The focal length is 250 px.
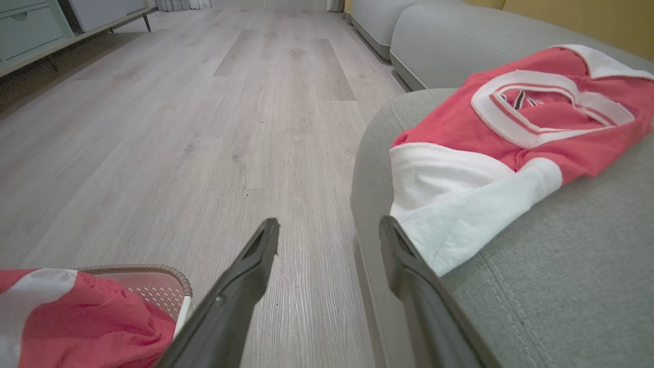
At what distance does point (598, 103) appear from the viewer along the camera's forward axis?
25.8cm

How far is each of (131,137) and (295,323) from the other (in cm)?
90.9

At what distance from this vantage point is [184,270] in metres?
0.55

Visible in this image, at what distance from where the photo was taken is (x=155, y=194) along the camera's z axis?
2.350ft

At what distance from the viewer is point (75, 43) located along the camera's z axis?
1.87m

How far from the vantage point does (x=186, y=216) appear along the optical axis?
0.66m

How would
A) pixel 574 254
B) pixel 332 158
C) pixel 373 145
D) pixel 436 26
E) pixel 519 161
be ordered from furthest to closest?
pixel 436 26
pixel 332 158
pixel 373 145
pixel 519 161
pixel 574 254

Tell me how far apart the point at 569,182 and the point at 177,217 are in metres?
0.75

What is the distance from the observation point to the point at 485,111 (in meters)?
0.24

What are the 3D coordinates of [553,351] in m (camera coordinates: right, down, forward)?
(0.135, 0.099, 0.145)

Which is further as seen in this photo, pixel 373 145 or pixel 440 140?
pixel 373 145

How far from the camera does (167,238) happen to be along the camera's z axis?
60.9 cm

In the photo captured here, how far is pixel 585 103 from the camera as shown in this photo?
0.27 m

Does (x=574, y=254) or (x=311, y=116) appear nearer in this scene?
(x=574, y=254)

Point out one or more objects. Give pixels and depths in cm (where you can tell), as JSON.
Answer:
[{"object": "seat", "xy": [561, 297], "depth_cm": 16.0}, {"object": "low cabinet", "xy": [30, 26]}]

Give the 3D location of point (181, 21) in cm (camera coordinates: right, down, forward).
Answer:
(-147.7, -166.0, 253.5)

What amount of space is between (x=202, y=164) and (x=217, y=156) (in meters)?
0.06

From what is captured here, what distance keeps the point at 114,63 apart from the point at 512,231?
2.15m
